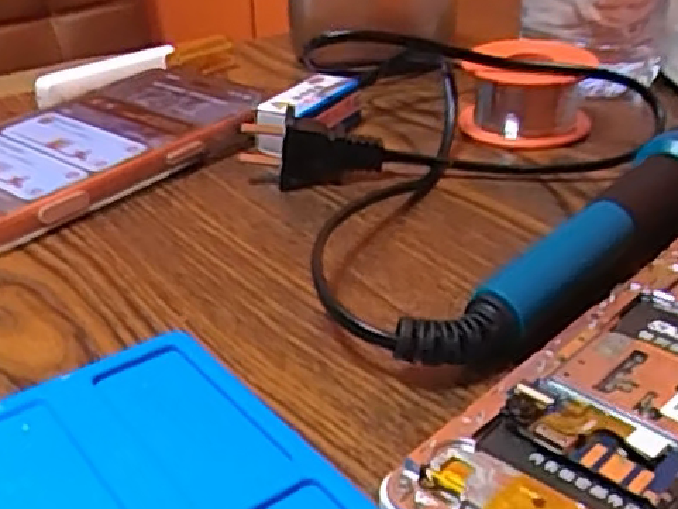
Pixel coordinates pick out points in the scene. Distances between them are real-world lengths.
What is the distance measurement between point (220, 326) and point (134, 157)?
106 millimetres

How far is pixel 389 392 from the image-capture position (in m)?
0.217

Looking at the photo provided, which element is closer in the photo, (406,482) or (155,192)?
(406,482)

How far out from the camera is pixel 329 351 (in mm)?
234

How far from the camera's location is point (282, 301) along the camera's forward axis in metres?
0.256

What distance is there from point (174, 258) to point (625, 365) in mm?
146

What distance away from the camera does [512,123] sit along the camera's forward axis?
36.1cm

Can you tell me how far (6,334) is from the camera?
24.5cm

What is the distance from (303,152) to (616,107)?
0.541 feet

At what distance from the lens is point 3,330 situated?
247mm

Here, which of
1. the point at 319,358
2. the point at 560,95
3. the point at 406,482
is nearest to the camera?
the point at 406,482

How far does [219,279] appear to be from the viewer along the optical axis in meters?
0.268

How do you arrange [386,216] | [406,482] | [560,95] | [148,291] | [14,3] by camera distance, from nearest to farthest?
[406,482] < [148,291] < [386,216] < [560,95] < [14,3]

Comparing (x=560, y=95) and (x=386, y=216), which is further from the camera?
(x=560, y=95)

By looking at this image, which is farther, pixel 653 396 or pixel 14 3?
pixel 14 3

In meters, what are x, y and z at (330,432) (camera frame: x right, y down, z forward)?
(-0.002, 0.042, 0.205)

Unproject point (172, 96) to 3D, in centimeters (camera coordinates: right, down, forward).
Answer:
(-7.3, -6.9, 37.6)

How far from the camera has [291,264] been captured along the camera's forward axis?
27.2 cm

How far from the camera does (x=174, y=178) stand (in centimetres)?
33.3

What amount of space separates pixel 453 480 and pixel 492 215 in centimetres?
14.9

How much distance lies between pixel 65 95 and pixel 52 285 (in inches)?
5.55

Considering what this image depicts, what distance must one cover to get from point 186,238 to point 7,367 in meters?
0.079

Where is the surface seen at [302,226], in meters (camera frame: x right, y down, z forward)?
(-0.013, -0.010, 0.297)
